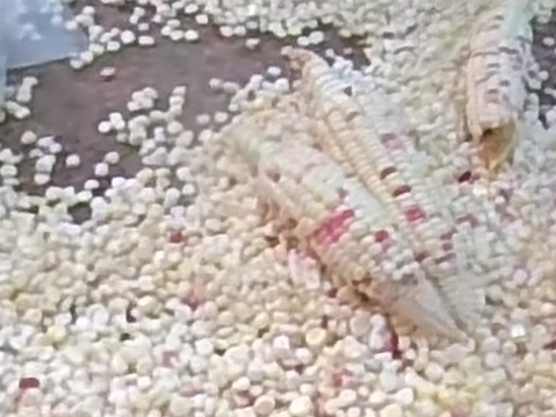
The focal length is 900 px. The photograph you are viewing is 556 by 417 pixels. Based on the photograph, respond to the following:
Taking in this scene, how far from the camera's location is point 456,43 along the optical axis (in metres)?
0.714

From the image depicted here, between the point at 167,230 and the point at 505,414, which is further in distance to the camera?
the point at 167,230

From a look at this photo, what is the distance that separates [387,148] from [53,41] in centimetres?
30.4

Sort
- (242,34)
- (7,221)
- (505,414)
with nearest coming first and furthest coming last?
(505,414), (7,221), (242,34)

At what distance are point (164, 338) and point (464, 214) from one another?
0.197 metres

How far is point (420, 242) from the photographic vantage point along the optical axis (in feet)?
1.620

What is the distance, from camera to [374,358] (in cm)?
46.7

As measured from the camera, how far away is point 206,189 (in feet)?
1.901

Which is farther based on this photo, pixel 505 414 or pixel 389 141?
pixel 389 141

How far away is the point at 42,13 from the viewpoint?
73.1cm

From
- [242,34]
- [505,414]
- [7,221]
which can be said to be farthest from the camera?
[242,34]

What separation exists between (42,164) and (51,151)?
0.044 feet

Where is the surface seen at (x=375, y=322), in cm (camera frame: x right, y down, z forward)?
(5.2, 6.1, 47.9)

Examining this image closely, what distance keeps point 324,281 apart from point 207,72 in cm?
24.4

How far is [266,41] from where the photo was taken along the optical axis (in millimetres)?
708

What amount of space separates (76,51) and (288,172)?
265 mm

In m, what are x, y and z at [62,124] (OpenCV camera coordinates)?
(-0.146, -0.056, 0.643)

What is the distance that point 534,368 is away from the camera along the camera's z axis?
0.473m

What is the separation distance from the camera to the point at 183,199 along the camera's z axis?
0.575 m

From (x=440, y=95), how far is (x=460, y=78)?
0.029m

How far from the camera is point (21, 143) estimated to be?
24.90 inches

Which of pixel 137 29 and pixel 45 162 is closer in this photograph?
pixel 45 162

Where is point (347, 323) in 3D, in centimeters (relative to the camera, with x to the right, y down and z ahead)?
(3.7, 6.1, 47.8)
